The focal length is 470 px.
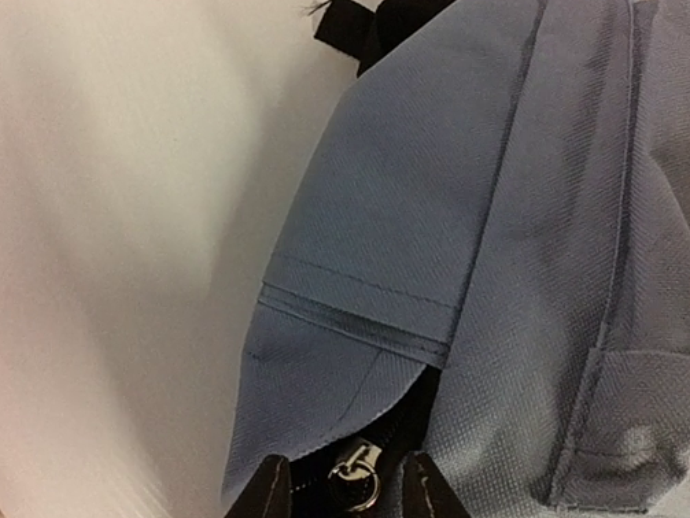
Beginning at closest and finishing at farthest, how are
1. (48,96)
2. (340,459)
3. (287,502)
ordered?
(287,502), (340,459), (48,96)

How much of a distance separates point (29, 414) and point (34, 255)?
67 millimetres

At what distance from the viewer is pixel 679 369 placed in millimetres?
87

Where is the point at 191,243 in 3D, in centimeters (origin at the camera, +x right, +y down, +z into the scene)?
(-6.4, -0.6, 18.6)

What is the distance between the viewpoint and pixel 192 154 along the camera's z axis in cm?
18.8

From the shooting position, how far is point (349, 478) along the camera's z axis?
4.07 inches

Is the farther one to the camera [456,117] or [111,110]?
[111,110]

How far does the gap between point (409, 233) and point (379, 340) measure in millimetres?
32

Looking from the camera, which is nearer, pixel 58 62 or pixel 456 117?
pixel 456 117

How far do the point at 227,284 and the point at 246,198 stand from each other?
0.037 meters

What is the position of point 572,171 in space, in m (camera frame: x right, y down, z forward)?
(0.067, -0.025, 0.125)

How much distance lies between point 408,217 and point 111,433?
0.487 ft

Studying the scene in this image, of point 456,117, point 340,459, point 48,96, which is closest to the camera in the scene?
point 340,459

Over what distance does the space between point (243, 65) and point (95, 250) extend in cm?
10.5

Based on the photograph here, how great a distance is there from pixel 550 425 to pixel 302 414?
0.063 m

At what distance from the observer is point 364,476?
0.337 ft

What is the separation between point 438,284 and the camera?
12.3 centimetres

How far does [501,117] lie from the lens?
135 mm

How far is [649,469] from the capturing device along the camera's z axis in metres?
0.085

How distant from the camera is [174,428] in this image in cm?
17.9

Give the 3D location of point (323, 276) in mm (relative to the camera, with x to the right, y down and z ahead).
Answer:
(-7, 5, 139)

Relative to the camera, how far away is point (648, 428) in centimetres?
8.7

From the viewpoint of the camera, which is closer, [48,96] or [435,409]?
[435,409]
